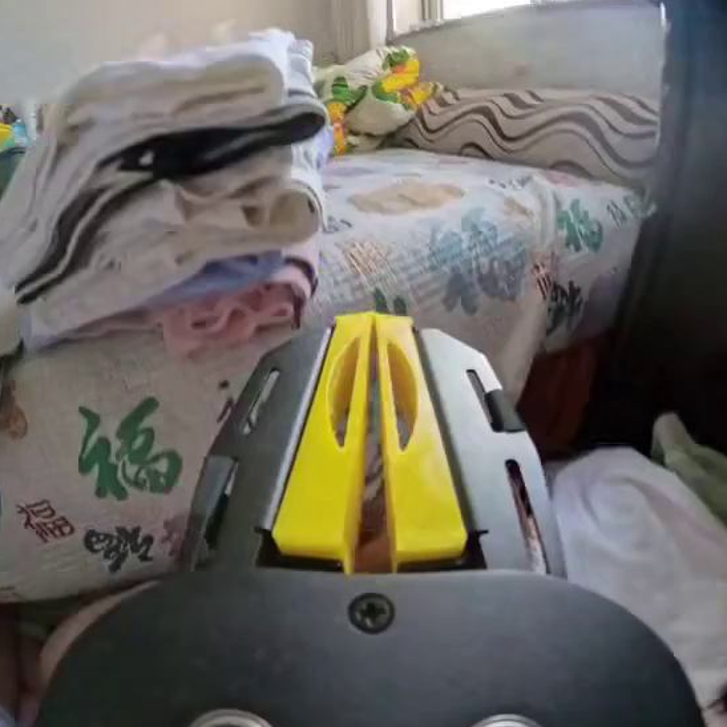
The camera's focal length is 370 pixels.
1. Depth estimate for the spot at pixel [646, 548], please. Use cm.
48.8
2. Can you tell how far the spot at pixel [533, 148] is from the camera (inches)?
48.0
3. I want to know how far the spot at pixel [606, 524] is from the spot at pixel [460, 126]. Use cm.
166.0
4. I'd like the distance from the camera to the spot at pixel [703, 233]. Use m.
0.538
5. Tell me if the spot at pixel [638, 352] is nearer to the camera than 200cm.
Yes.
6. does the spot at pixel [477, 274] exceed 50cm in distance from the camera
Yes.
